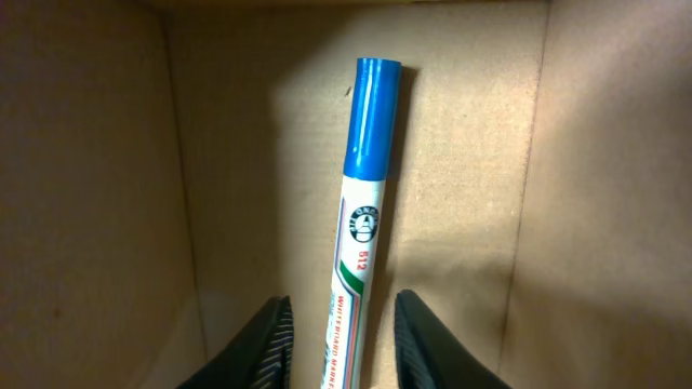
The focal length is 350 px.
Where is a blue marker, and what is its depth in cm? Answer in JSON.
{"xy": [375, 91], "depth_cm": 10.7}
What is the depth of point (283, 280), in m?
0.149
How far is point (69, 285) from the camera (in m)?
0.098
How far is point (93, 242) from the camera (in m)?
0.104
